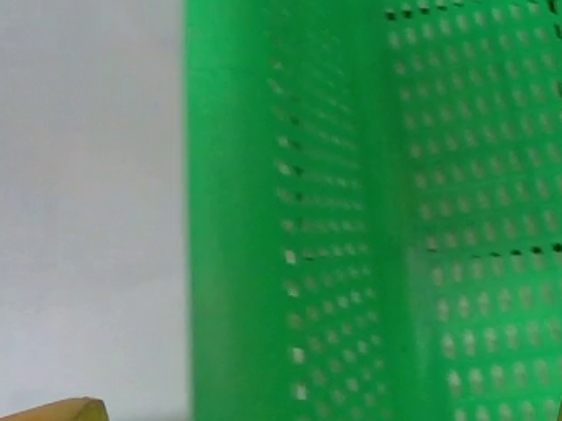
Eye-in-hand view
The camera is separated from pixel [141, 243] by 24 centimetres.
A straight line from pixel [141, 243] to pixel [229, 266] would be 12 centimetres long.
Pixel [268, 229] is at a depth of 14 centimetres.
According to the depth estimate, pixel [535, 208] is 21 centimetres from the camera.
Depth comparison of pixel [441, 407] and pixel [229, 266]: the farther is pixel [441, 407].
